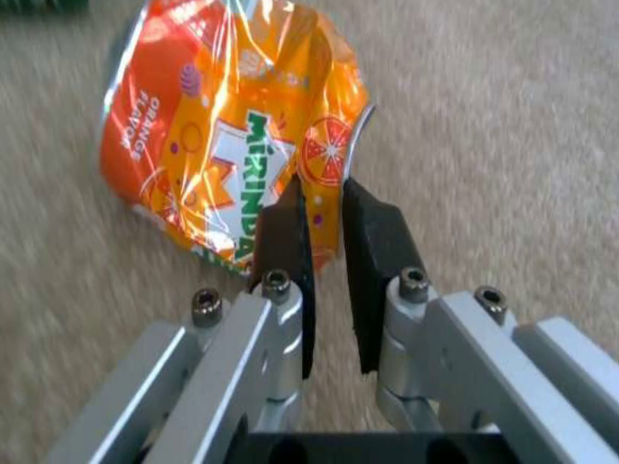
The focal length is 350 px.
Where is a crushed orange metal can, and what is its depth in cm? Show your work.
Pixel: (237, 94)
Opposite edges: (104, 98), (350, 156)
Size in the image = √((350 - 104)² + (156 - 98)²) = 253 px
Real size ≈ 9.3 cm
Distance = focal length × real size / size in the image = 350 × 9.3 / 253 = 12.9 cm
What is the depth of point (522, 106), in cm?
27.9
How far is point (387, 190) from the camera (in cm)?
20.0
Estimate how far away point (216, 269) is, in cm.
15.1
